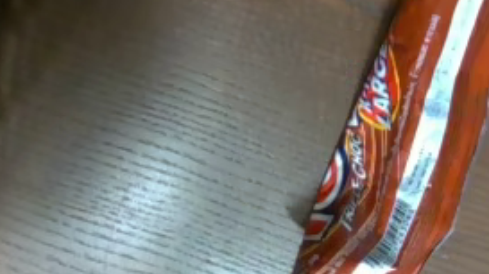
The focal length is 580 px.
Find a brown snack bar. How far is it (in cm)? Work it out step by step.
Location: (380, 222)
Opposite edges: (365, 82), (483, 124)
Span in the image = sqrt((483 - 365)^2 + (124 - 82)^2) = 125 px
Real span: about 4.3 cm
Distance from the camera = focal length * real span / span in the image = 580 * 4.3 / 125 = 20.0 cm
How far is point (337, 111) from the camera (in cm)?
22.9
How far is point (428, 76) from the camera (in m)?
0.191
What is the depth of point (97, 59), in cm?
22.9
